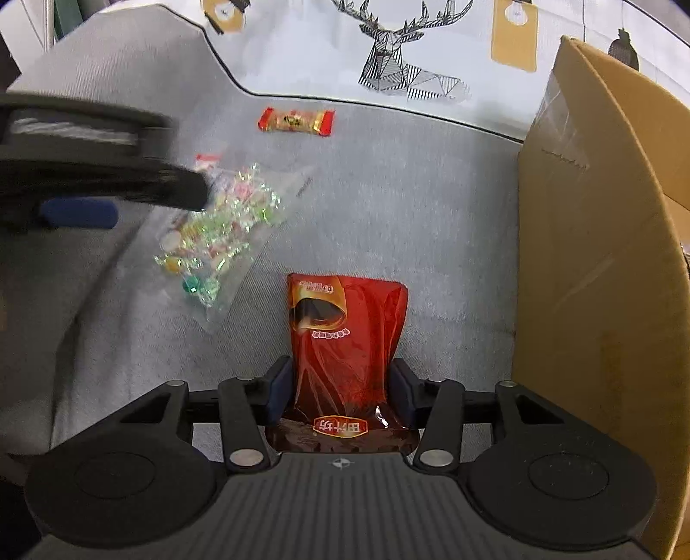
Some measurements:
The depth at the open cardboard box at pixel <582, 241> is 119 millimeters.
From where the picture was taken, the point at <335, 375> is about 130 millimeters away.
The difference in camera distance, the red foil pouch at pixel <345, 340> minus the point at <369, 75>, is -164 millimeters.
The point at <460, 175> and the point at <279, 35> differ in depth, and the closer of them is the point at <460, 175>.
